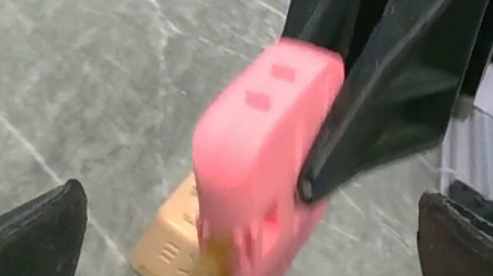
After mirroring the image left-to-right, on which side of the gripper, left or right, would the tan socket cube at (x=167, y=248) sit? right
If this photo were flipped top to bottom, would the tan socket cube at (x=167, y=248) appear to the left or right of the pink block at (x=253, y=137)? left
For a loop over y counting up from 0 in top-left-origin pixel coordinates, which is reached first, the tan socket cube at (x=167, y=248) or the pink block at (x=253, y=137)? the pink block
Suppose the tan socket cube at (x=167, y=248) and the pink block at (x=253, y=137) traded spots. Would the tan socket cube at (x=167, y=248) then be farther from the camera than the pink block at (x=253, y=137)? no
